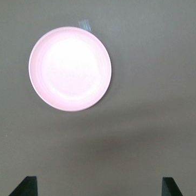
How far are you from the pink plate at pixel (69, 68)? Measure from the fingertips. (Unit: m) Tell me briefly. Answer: Something like 0.391 m.
